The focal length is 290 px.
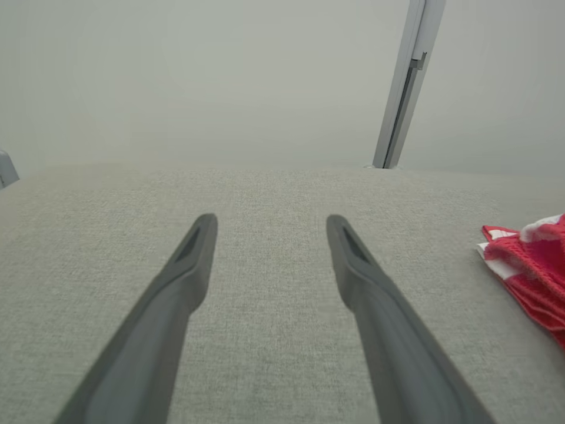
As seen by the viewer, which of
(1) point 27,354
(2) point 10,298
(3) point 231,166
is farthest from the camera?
(3) point 231,166

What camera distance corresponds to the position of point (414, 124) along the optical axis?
0.68 meters

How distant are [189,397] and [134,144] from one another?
69.9cm

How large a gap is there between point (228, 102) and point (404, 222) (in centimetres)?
50.8

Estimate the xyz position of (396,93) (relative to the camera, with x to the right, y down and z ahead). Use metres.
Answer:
(0.256, -0.266, 0.640)

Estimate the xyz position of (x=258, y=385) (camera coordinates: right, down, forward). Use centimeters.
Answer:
(-1.4, 9.8, 16.5)

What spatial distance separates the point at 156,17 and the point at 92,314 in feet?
1.97

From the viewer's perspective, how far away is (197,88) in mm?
636

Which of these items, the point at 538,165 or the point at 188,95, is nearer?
the point at 188,95

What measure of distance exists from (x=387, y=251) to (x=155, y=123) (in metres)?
0.64

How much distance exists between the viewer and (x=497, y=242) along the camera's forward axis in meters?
0.23

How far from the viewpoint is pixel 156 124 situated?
26.94 inches

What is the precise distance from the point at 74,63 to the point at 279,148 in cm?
49.4

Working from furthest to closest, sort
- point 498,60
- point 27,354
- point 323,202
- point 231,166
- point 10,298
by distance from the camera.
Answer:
point 498,60, point 231,166, point 323,202, point 10,298, point 27,354

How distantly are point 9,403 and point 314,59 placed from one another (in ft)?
2.16

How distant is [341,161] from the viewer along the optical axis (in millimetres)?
733

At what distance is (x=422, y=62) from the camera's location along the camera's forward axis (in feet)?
1.98

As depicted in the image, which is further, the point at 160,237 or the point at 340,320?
the point at 160,237

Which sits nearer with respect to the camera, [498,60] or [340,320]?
[340,320]

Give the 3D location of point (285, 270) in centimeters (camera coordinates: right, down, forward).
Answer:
(0.2, 4.7, 23.6)

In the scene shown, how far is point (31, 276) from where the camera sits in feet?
0.73

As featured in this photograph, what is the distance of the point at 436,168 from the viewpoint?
742 millimetres

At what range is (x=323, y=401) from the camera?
16.1cm
